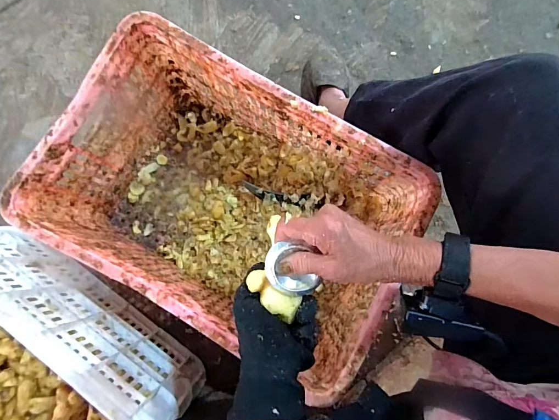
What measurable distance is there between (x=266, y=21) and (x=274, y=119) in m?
0.360

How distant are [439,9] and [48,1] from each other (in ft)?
3.000

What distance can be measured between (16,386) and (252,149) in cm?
61.3

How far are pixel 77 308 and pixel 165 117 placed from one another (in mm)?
391

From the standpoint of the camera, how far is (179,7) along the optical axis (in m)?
0.792

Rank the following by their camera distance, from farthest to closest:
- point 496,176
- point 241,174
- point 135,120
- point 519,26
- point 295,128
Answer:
point 519,26 > point 241,174 > point 135,120 > point 295,128 > point 496,176

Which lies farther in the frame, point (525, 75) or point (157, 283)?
point (157, 283)

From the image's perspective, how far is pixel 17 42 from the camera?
0.791 m

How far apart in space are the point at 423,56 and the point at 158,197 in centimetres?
68.4

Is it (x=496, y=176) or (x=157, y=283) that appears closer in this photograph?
(x=496, y=176)

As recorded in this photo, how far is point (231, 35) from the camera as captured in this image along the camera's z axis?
0.789 m

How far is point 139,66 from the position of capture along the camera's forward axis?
1.862 feet

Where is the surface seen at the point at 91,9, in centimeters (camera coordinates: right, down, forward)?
(-42.8, -46.0, 79.4)

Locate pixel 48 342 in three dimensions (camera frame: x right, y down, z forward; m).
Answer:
(-0.300, 0.172, 0.465)

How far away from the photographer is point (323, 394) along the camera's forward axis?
438 millimetres

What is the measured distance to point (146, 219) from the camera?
733mm

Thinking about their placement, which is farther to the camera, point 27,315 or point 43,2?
point 43,2

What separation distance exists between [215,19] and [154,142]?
327mm

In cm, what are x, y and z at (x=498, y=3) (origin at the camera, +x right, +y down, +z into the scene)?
(52.9, -49.9, 78.8)

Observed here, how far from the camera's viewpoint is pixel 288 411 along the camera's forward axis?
31.6cm

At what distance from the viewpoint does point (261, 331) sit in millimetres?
338

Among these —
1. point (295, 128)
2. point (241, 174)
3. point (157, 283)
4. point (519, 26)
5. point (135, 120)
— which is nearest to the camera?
point (157, 283)

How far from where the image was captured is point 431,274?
0.991 ft
